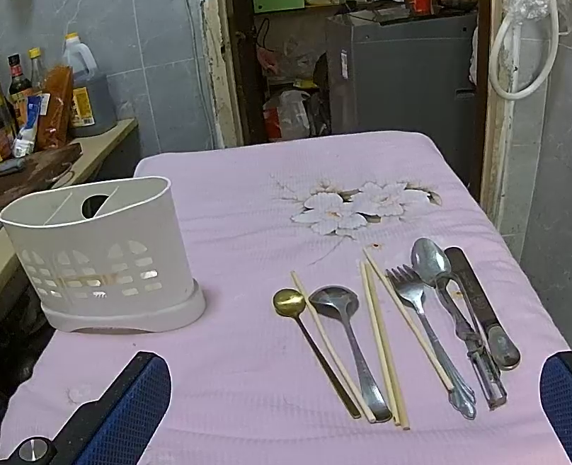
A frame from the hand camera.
[INFO] straight-line distance the spot at pixel (202,156) to the spot at pixel (98,375) (cm): 43.5
[INFO] depth at the spot at pixel (517,251) (cm): 122.5
[INFO] camera range to the spot at pixel (250,341) (cm): 36.6
[INFO] the spot at pixel (280,130) depth (from camera) (cm): 188.2
[INFO] real distance the spot at pixel (248,85) to the spot at pixel (250,341) (cm): 153.4
[INFO] Distance (the spot at pixel (280,130), the spot at pixel (203,274)) (cm): 150.8
[INFO] depth at the spot at pixel (202,156) (cm): 70.5
